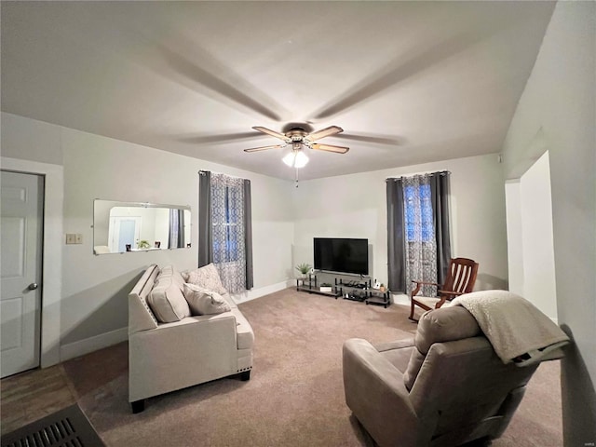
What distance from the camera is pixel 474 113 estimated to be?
2.36 meters

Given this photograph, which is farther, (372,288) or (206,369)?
(372,288)

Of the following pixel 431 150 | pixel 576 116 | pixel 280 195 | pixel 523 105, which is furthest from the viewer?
pixel 280 195

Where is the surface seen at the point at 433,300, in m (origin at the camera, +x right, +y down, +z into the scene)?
(1.92, 1.09, 3.38)

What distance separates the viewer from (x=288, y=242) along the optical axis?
5.78 m

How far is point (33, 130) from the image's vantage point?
247 cm

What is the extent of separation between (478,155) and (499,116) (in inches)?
62.1

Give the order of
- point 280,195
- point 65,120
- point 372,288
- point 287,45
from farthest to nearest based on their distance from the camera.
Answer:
point 280,195 → point 372,288 → point 65,120 → point 287,45

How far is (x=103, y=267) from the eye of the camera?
2922 mm

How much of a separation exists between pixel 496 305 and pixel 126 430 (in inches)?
98.2

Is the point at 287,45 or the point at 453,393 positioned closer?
the point at 453,393

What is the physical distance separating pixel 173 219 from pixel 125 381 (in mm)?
2092

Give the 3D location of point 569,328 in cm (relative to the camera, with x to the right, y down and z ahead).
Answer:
(141, 54, 123)

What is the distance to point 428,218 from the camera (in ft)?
13.7

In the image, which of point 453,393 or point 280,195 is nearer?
point 453,393

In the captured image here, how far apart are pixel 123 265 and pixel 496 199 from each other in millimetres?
5462

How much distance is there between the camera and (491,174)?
12.3 feet

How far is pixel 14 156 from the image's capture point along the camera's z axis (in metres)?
2.37

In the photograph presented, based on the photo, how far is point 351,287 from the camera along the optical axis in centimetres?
489

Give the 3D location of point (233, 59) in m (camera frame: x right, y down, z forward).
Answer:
(-0.43, -1.10, 1.59)

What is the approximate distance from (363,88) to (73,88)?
2.34 meters

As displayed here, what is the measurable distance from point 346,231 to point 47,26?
4.71m

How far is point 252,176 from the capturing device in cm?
490
